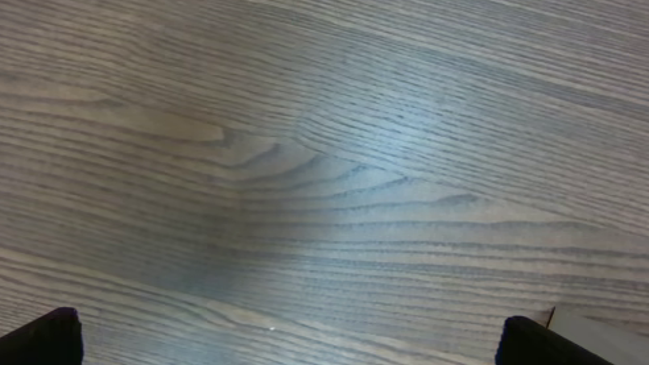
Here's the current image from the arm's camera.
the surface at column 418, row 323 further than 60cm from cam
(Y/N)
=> N.
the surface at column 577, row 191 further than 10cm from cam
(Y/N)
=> Y.
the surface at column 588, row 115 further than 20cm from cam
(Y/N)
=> Y.
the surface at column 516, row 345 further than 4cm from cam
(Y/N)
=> Y.
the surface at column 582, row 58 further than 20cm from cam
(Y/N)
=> Y.
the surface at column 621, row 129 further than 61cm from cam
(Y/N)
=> N.
